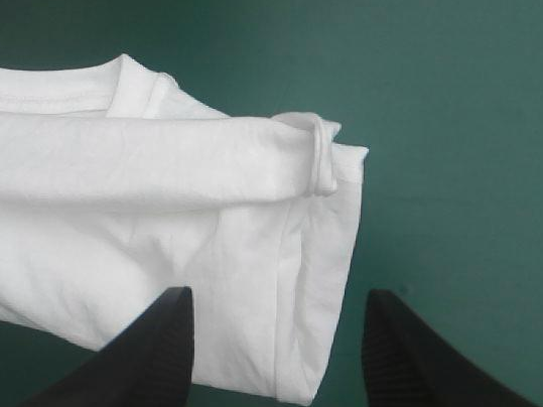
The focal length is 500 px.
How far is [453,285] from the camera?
9.80 inches

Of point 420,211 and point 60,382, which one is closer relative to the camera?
point 60,382

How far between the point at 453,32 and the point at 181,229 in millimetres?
170

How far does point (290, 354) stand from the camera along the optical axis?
0.258 metres

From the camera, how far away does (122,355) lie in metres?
0.087

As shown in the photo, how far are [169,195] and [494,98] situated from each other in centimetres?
16.6

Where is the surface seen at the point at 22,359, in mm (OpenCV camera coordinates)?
(-136, 85, 276)

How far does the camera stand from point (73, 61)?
27.5cm

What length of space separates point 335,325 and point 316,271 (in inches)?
1.15

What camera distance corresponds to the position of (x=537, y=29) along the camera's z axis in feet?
0.806

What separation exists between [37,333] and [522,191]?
26.4 centimetres

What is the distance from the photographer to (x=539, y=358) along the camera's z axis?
24.4cm

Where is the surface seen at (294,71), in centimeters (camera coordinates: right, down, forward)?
(1.2, -7.0, 26.0)

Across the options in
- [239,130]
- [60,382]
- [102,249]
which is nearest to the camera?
[60,382]

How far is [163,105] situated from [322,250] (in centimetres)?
10.9

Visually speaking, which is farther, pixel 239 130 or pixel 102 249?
pixel 102 249

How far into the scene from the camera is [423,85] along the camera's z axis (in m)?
0.252

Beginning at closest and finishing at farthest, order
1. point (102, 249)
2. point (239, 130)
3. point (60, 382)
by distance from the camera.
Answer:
1. point (60, 382)
2. point (239, 130)
3. point (102, 249)

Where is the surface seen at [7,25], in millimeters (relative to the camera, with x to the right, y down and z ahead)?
(-148, -100, 280)

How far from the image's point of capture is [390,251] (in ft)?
0.830

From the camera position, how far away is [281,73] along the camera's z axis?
26.1cm

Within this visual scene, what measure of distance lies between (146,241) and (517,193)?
7.45 inches
